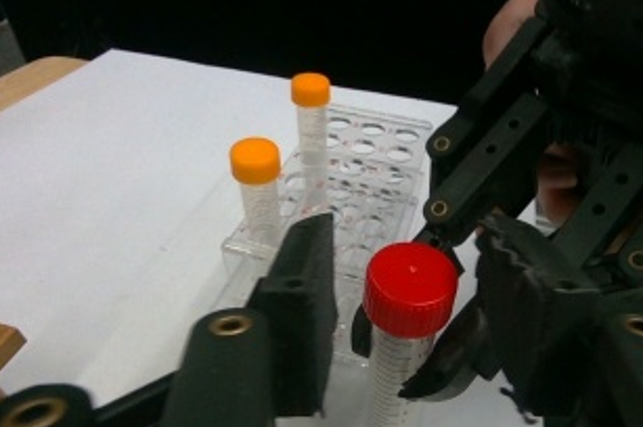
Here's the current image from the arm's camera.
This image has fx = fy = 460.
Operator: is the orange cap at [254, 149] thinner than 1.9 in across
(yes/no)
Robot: yes
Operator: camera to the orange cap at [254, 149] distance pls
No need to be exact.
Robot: 8 in
